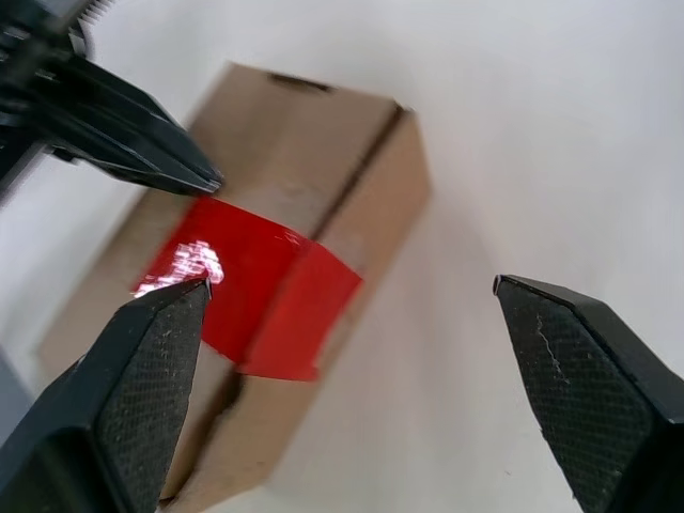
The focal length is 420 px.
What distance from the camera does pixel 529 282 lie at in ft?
0.297

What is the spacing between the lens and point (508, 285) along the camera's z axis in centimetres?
9.7

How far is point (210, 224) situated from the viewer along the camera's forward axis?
0.450ft

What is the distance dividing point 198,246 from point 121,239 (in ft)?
0.136

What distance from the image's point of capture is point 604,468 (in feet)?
0.208

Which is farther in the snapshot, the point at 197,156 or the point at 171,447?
the point at 197,156

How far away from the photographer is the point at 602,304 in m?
0.073

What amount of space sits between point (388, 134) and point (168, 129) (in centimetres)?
7.0

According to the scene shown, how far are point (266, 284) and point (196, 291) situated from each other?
0.100 feet

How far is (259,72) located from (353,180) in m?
0.064

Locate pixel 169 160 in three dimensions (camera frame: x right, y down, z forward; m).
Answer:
(-0.051, -0.029, 0.129)

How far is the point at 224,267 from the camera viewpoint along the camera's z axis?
0.128 metres

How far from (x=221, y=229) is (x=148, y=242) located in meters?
0.034

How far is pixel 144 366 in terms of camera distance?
6.7cm

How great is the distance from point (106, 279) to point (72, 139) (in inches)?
2.01

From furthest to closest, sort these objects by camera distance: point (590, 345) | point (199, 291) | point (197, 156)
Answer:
point (197, 156), point (199, 291), point (590, 345)

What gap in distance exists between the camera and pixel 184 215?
145 mm

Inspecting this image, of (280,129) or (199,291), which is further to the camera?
(280,129)

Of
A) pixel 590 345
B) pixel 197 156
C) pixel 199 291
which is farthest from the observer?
pixel 197 156

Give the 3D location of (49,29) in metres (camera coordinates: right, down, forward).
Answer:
(-0.089, -0.071, 0.130)

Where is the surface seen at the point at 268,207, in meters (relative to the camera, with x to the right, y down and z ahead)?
(-0.021, -0.016, 0.136)

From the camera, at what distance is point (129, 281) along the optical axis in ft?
0.480

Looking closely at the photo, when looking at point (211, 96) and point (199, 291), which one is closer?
point (199, 291)
